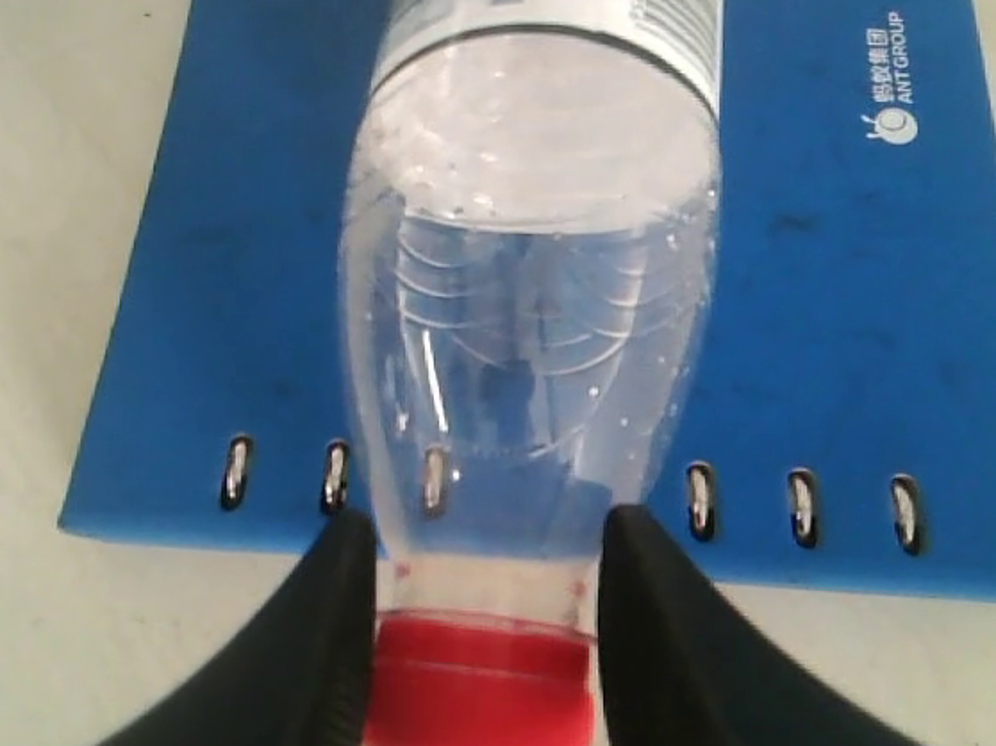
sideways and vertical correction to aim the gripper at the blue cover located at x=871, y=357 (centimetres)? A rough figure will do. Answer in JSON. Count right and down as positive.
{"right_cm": 8, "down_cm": -1}
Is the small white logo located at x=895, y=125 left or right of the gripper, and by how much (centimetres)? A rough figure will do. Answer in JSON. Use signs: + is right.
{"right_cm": 9}
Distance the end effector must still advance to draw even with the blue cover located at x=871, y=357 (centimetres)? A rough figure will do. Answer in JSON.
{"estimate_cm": 6}
